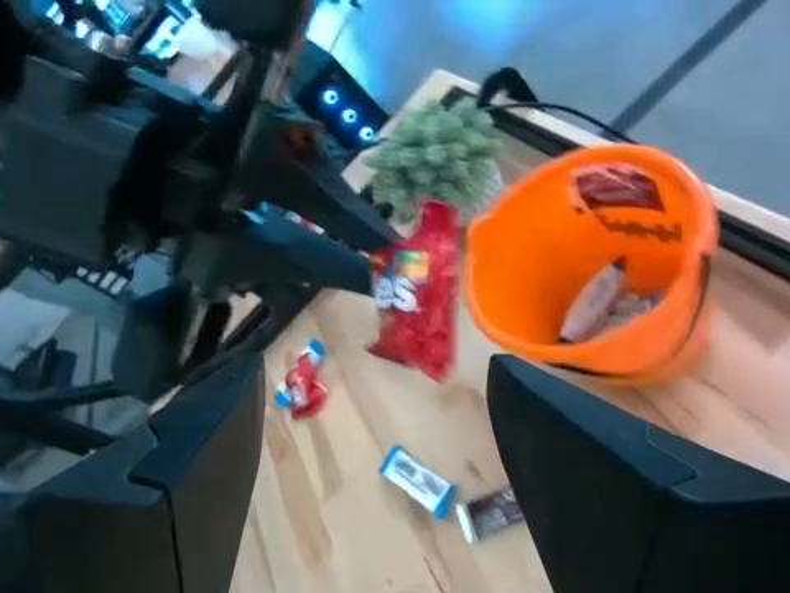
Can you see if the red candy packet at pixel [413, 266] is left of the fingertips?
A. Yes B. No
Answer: B. No
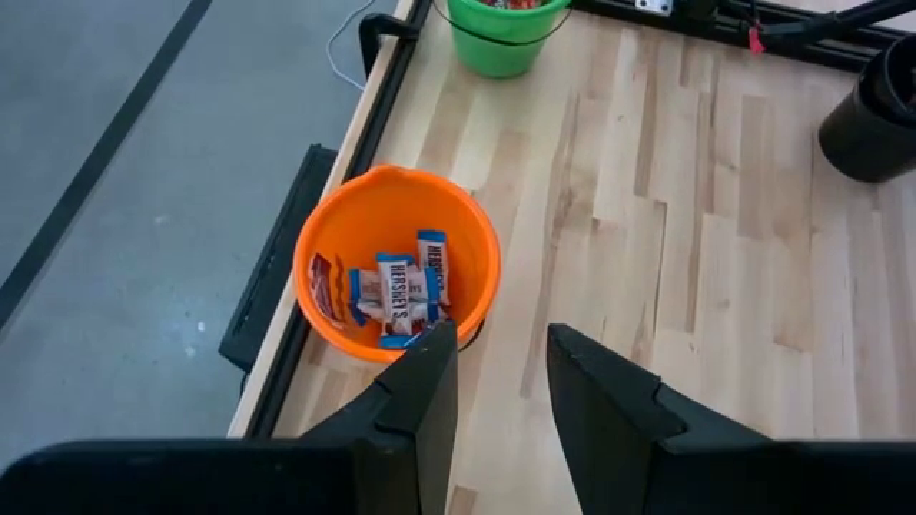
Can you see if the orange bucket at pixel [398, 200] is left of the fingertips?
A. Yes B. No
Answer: A. Yes
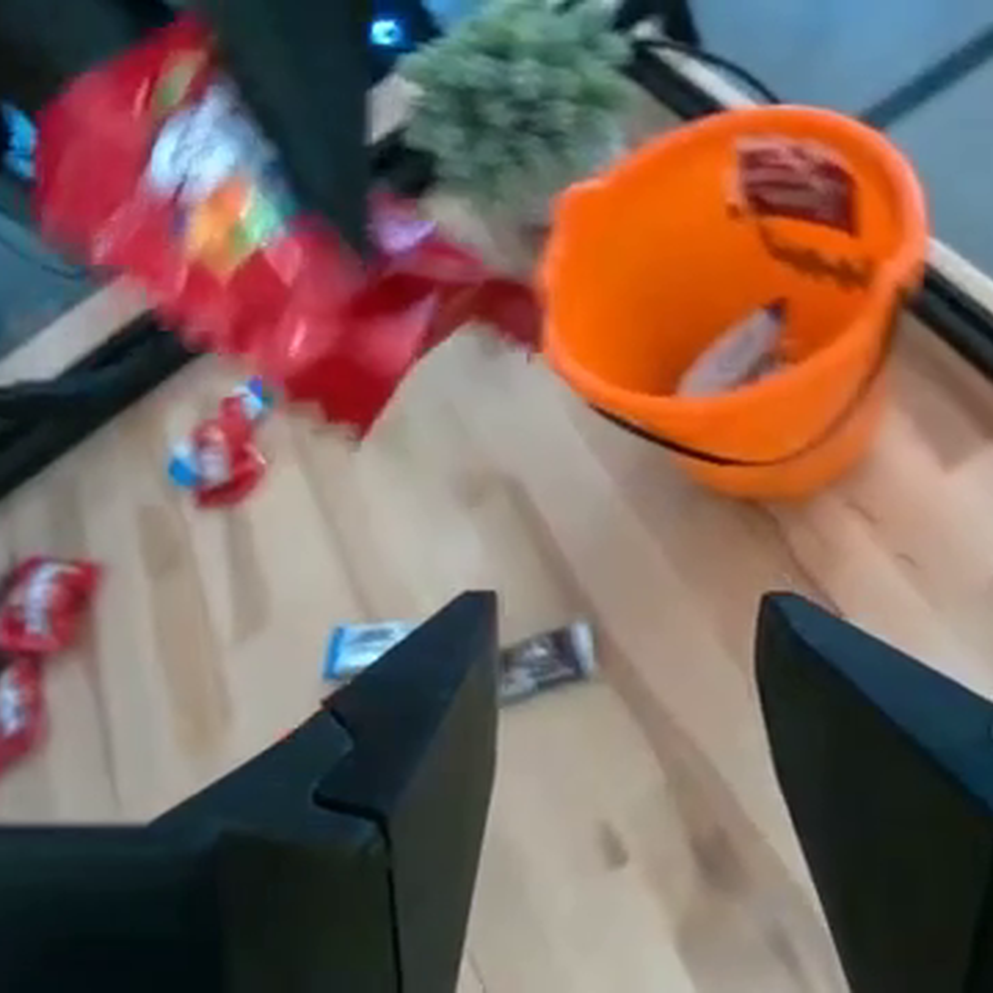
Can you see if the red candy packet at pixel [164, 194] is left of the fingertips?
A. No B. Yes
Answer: B. Yes
